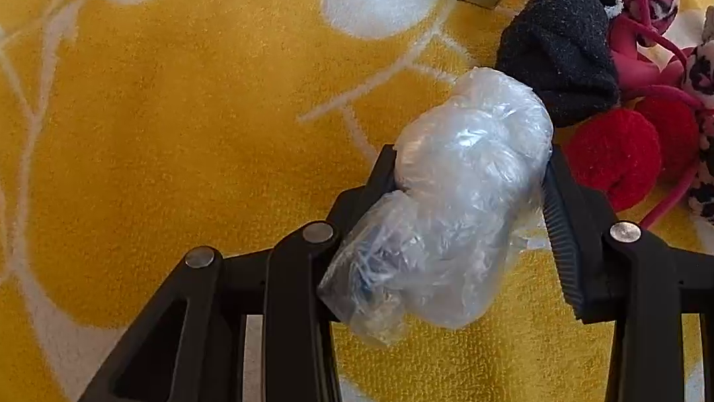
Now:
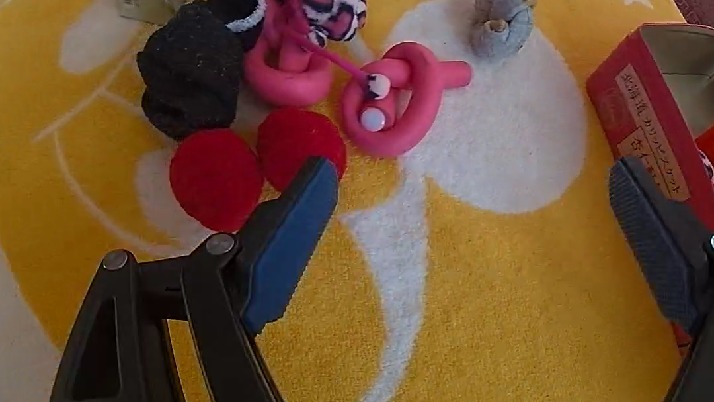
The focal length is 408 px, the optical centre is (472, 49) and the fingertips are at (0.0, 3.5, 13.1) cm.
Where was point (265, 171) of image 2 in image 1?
[662, 151]
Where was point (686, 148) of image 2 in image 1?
out of view
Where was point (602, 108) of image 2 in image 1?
out of view
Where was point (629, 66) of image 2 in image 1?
out of view
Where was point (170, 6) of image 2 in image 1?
out of view
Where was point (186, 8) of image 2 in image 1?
out of view
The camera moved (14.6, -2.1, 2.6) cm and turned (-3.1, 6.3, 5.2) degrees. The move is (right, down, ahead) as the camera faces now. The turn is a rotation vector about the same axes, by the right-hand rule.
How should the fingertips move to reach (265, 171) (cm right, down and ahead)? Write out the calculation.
In image 1: (662, 151)
Lens distortion: too large to triangulate
Depth by eye ~ 13.9 cm
Right of the camera ~ -8.1 cm
Down from the camera ~ 4.7 cm
From the fingertips = (right, down, depth) - fingertips = (-8.1, 4.7, 13.9) - (0.0, 3.5, 13.1) = (-8.1, 1.2, 0.8) cm
Between the fingers? no
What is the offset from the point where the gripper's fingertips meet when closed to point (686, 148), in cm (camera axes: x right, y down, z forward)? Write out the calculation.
In image 1: out of view, so can't triangulate
Depth by eye ~ 19.7 cm
Right of the camera ~ 11.7 cm
Down from the camera ~ 5.4 cm
From the fingertips = (right, down, depth) - fingertips = (11.7, 5.4, 19.7) - (0.0, 3.5, 13.1) = (11.7, 1.9, 6.6) cm
Between the fingers? no
